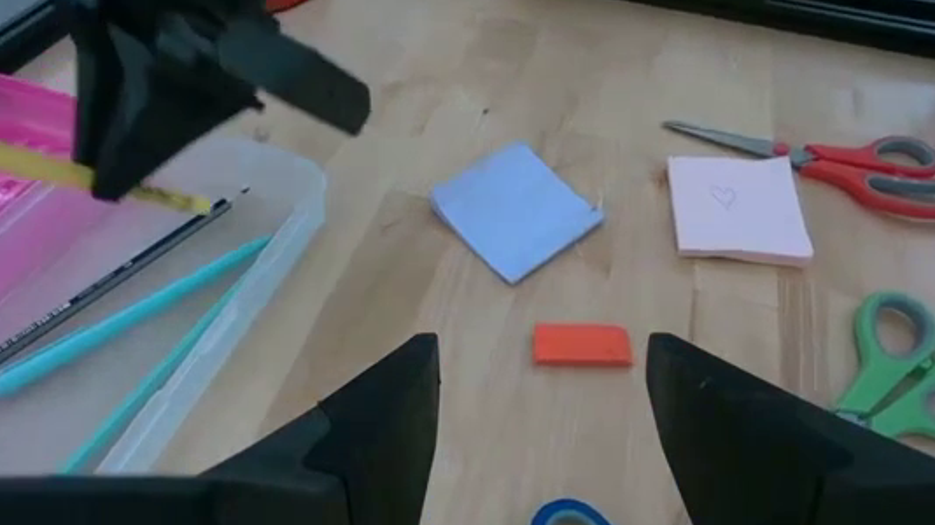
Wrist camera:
Operator: Give the distance from the end effector fingertips to the pink notepad @ (738, 207). Use a full sentence.
Robot: The straight-line distance between the gripper tips and the pink notepad @ (738, 207) is 271 mm.
Operator: How far forward of the tool tip is the red eraser @ (569, 343), along the tool axis? Use a full sentence.
Robot: Counting only the direction the gripper points, the red eraser @ (569, 343) is ahead of the jaw tips by 156 mm.
Operator: Determine the left-right offset of the blue scissors @ (566, 510) from the fingertips. Use a full sentence.
Robot: The lateral offset of the blue scissors @ (566, 510) from the gripper fingertips is 19 mm right.
Operator: Along the gripper frame's vertical axis, how far is the blue scissors @ (566, 510) from where the gripper points? Use a full sentence.
Robot: On the wrist cam picture, the blue scissors @ (566, 510) are away from where the fingers aim, vertically, by 121 mm down.
Operator: How far left or right of the fingertips is the green scissors @ (904, 417)? Use a full sentence.
Robot: The lateral shift required before the jaws line up with the green scissors @ (904, 417) is 183 mm right.
Operator: how much further forward from fingertips to the blue scissors @ (566, 510)
Use a full sentence.
Robot: The forward distance from the fingertips along the tool axis to the blue scissors @ (566, 510) is 89 mm.
